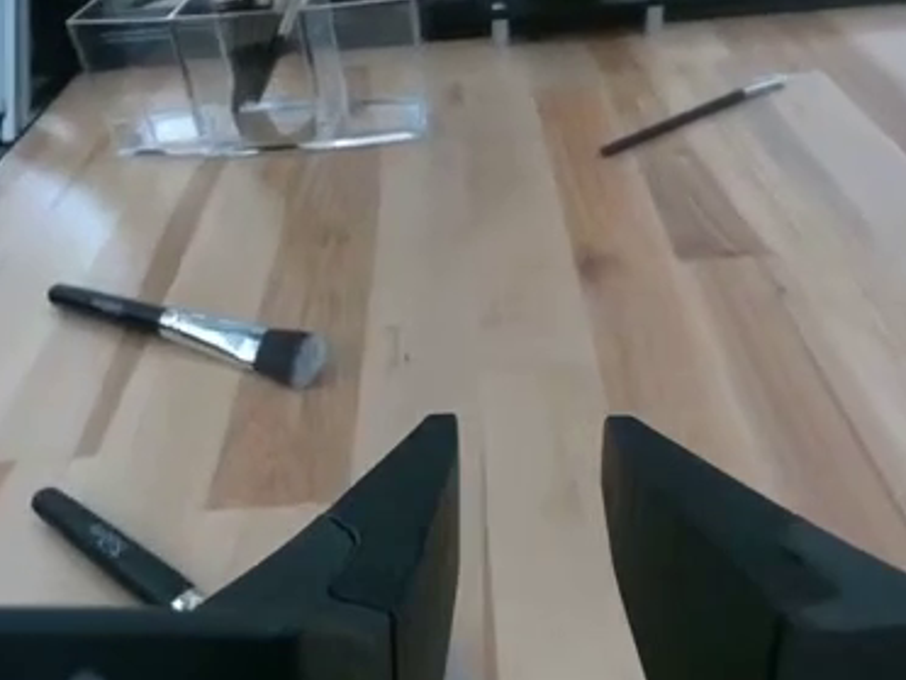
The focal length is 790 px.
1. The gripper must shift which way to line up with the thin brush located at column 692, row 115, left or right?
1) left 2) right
2) right
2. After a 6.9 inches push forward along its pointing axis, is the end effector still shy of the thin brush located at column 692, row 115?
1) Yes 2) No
1) Yes
